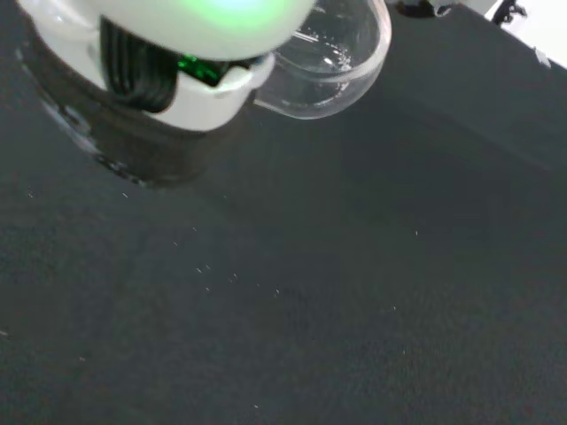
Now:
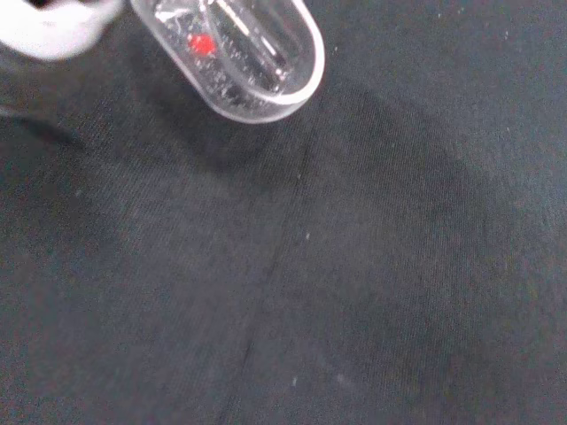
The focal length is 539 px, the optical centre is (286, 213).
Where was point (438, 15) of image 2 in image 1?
[205, 288]
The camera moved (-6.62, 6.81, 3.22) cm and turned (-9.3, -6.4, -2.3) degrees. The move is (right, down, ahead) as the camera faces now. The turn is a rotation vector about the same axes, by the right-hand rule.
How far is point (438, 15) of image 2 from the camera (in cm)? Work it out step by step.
In image 1: (205, 288)
Lens distortion: small
Without the rotation = (205, 288) rotated by (9.3, 6.4, 2.3) degrees = (265, 198)
Parallax in y = 198 − 15 = 183 px
Pixels from centre = 198 − 213 = -15 px
Depth = (focal length × move down − pixels from centre × move ahead) / parallax = (539 × 6.81 − (-15) × 3.22) / 183 = (3670.59 − (-48.3)) / 183 = 3718.89 / 183 = 20.3 cm
